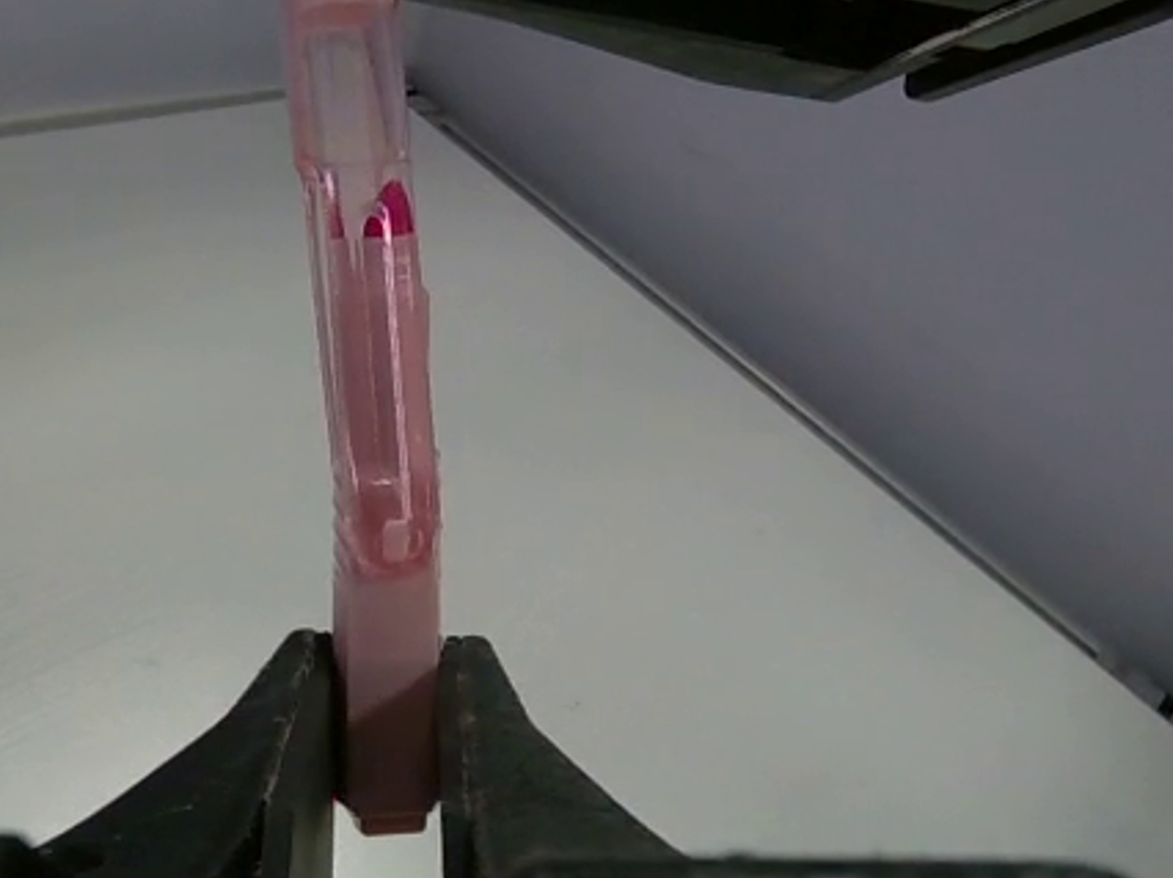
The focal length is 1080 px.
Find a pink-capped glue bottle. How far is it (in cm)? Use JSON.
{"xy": [345, 37], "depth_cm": 11.5}
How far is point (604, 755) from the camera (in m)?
0.445
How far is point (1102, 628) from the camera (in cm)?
63.3
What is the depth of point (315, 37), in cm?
11.6
